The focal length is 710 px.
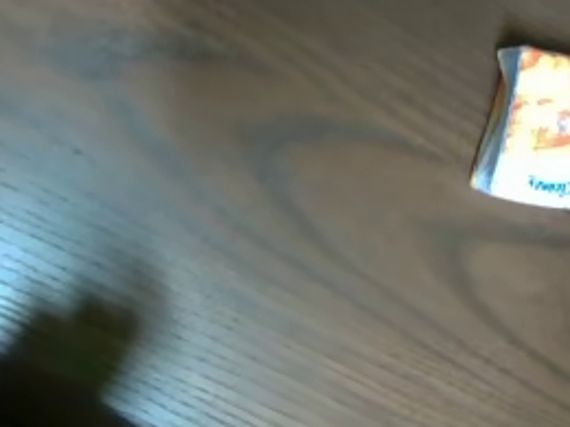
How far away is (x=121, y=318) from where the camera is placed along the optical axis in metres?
0.344

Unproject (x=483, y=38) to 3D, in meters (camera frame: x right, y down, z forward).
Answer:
(0.100, -0.090, 0.364)

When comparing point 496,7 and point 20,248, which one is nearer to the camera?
point 20,248

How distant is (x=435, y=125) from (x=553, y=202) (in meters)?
0.068

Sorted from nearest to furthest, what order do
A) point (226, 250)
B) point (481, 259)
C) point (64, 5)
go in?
point (64, 5), point (226, 250), point (481, 259)

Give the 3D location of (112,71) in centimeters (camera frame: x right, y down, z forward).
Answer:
(-8.1, -6.7, 32.8)

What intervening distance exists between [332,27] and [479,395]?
0.207m

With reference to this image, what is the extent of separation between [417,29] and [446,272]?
0.125 metres

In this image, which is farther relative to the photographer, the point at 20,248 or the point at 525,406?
the point at 525,406

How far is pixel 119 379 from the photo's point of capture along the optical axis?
34.7cm

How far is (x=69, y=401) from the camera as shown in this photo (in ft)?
1.128

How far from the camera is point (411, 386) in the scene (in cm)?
37.9

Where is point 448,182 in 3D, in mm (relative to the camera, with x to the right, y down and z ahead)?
(83, -16, 369)

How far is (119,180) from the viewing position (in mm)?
335

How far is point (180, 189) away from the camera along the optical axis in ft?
1.121

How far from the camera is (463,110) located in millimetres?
366

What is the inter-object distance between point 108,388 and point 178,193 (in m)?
0.101

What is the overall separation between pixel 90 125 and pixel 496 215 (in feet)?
0.691

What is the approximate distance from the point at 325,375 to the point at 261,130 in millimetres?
129

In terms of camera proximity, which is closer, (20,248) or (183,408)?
(20,248)

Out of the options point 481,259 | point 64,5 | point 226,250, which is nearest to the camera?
point 64,5

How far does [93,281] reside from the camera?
33.9 cm

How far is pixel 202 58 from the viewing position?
33.6cm
